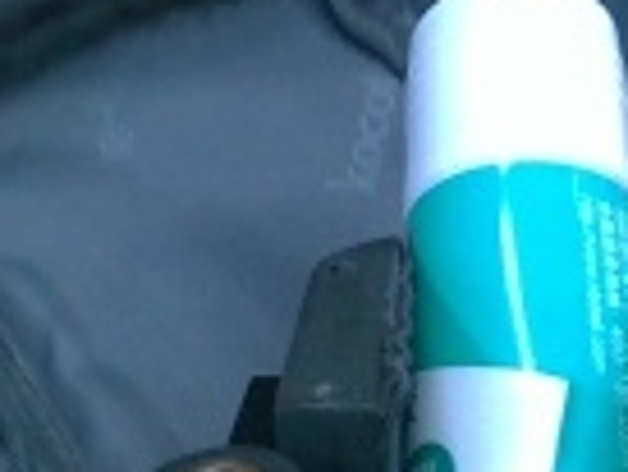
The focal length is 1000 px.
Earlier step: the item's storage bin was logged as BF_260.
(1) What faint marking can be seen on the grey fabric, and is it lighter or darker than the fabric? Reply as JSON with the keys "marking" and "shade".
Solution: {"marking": "lettering", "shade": "lighter"}
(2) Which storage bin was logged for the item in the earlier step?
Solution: The storage bin was logged as BF_260.
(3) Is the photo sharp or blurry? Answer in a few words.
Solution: Blurry, with little fine detail
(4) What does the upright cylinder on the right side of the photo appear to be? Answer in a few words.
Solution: A glue stick
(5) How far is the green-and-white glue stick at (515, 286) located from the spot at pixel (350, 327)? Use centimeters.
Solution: 1.6
